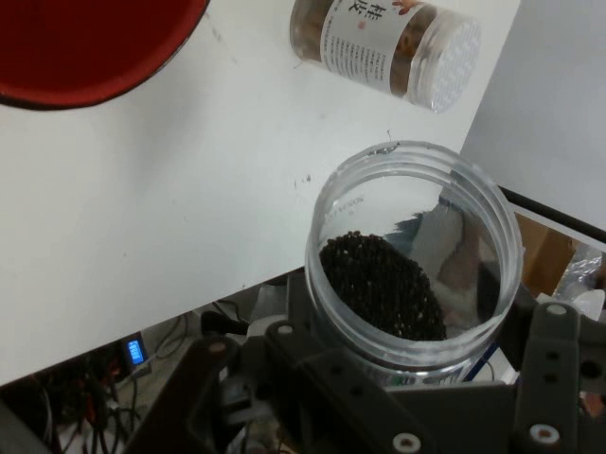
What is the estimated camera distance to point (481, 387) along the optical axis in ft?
0.386

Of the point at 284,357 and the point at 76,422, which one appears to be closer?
the point at 284,357

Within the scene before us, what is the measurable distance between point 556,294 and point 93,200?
1.225 m

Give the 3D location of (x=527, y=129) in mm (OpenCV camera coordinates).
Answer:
(445, -195, 1149)

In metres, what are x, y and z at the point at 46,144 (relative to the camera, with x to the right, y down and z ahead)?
(-0.134, -0.043, 0.301)

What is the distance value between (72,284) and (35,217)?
0.059m

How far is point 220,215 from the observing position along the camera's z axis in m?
0.445

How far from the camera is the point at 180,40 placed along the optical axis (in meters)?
0.261

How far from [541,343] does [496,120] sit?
113.6 centimetres

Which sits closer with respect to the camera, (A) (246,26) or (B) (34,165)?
(B) (34,165)

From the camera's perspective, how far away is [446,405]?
0.112 meters

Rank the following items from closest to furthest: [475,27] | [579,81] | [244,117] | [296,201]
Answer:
[475,27] → [244,117] → [296,201] → [579,81]

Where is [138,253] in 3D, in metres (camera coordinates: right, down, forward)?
(-0.113, 0.019, 0.392)

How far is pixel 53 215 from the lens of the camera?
1.063 feet

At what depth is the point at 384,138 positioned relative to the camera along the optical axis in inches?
24.45

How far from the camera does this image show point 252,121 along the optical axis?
1.396ft

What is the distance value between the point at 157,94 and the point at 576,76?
3.088 ft

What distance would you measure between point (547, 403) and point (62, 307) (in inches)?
12.70

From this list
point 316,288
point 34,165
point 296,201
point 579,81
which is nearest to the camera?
point 316,288

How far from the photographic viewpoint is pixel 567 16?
1.023 metres

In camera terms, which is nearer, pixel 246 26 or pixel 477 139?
pixel 246 26

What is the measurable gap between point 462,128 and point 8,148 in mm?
647

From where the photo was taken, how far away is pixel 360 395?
0.343 ft
